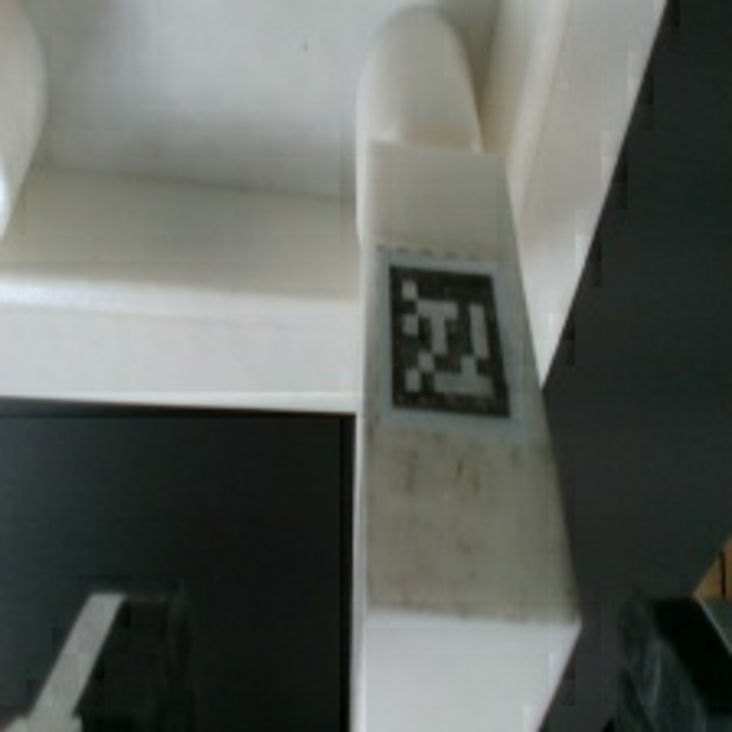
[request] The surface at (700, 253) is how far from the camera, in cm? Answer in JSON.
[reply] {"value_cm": 17.8}
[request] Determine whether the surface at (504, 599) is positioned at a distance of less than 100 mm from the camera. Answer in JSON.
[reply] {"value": true}
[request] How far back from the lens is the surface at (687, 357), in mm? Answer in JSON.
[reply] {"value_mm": 202}
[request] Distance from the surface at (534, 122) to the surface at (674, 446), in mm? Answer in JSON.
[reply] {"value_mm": 154}
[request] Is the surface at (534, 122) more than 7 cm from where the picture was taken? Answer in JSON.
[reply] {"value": true}
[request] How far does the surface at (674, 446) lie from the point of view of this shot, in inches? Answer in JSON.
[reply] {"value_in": 9.0}
